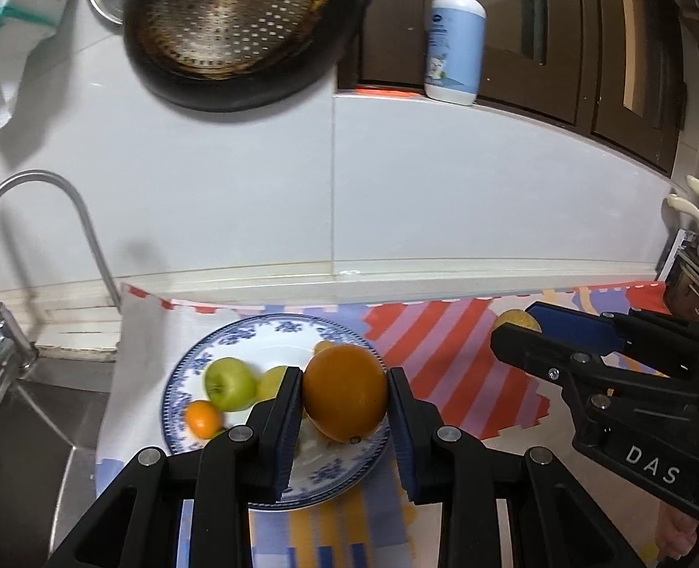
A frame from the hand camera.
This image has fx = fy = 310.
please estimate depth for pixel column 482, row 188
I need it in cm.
33.0 cm

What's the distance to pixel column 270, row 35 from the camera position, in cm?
18.3 cm

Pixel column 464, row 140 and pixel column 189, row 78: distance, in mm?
277 mm

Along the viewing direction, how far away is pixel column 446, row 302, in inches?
15.4 in

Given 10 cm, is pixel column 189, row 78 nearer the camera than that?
No

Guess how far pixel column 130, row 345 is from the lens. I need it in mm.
247 mm

